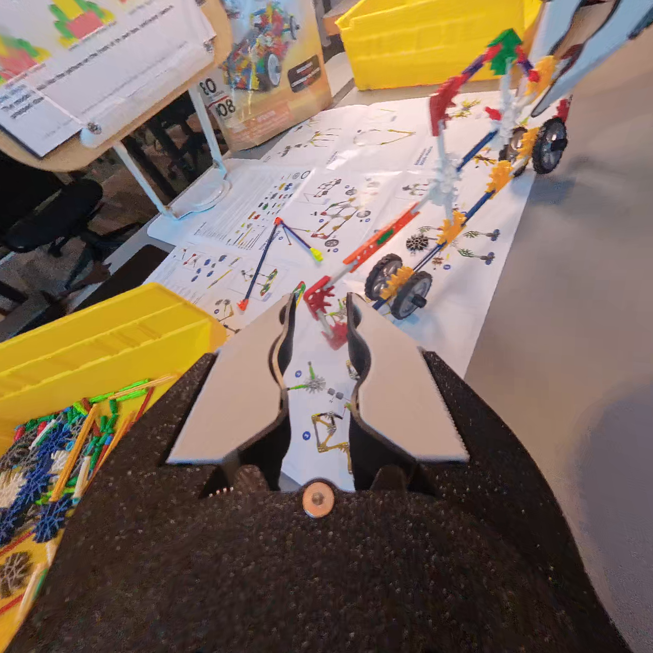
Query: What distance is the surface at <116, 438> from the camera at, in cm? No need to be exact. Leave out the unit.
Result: 26
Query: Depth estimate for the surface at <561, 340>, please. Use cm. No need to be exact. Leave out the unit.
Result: 20
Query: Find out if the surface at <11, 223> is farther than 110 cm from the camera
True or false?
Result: True
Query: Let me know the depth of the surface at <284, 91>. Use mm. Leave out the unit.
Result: 501
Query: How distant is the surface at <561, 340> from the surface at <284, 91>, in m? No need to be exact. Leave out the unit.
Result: 0.59
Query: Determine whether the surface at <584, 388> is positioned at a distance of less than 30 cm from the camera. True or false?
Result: True
